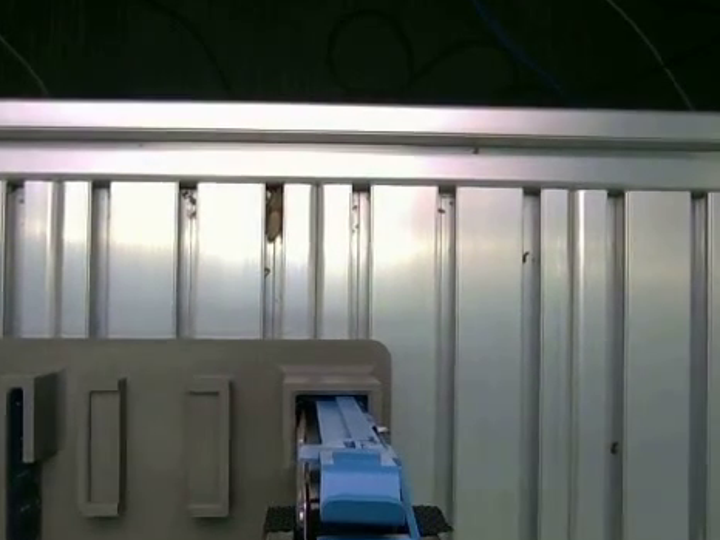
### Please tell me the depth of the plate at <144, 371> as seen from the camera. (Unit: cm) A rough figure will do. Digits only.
26

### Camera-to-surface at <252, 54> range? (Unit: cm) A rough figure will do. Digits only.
111

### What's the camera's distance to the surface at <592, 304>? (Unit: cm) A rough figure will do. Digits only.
29

